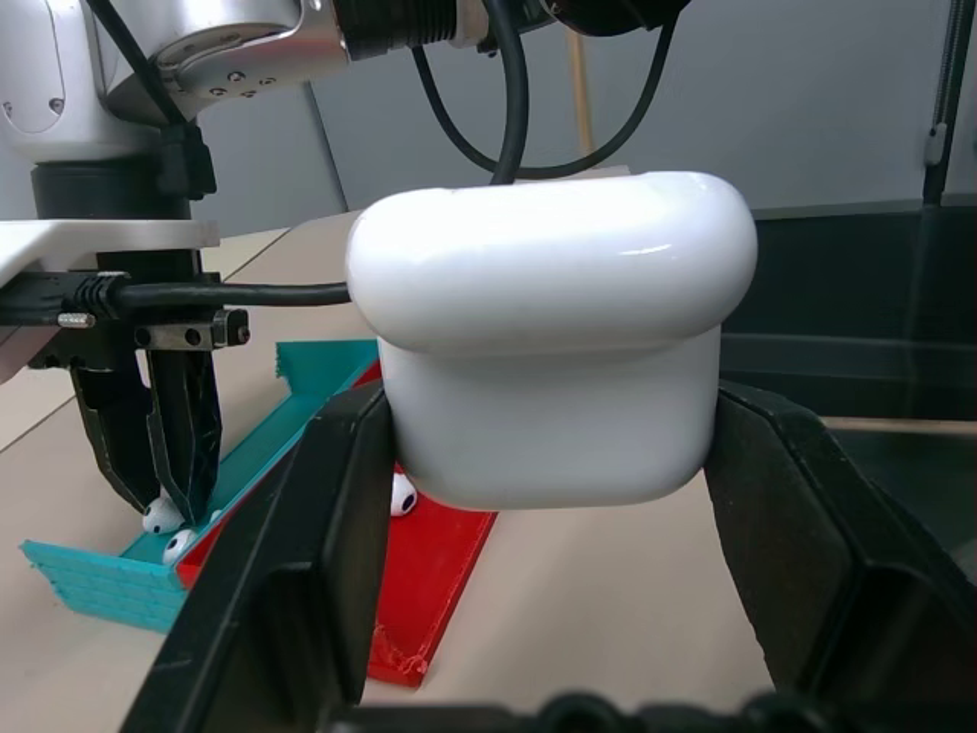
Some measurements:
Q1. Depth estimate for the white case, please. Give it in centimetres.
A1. ~7.4 centimetres

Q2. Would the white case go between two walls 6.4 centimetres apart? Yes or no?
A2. yes

